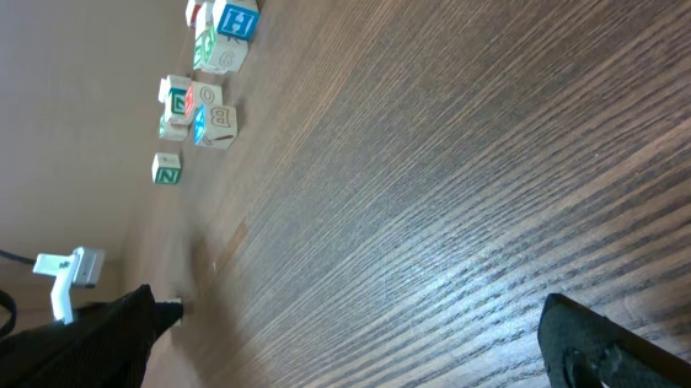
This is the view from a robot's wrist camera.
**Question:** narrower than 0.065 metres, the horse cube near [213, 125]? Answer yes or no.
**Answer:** Yes

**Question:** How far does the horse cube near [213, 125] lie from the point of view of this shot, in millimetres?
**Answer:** Around 346 millimetres.

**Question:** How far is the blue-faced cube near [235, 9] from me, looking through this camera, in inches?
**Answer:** The camera is 13.0 inches from the blue-faced cube near [235, 9].

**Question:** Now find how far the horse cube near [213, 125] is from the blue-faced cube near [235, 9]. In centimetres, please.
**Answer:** Roughly 10.0 centimetres in a straight line.

